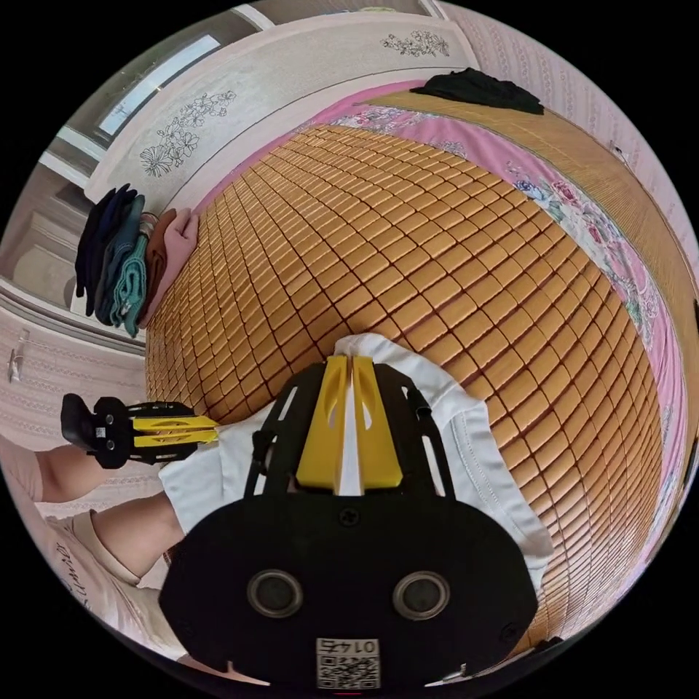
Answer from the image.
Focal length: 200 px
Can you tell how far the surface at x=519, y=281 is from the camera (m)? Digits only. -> 0.188
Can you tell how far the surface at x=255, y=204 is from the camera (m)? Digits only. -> 0.398
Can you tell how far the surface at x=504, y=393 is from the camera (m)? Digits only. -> 0.177
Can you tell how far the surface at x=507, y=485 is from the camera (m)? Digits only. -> 0.152
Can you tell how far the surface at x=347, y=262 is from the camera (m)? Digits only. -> 0.267
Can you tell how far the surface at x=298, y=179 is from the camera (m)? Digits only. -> 0.364
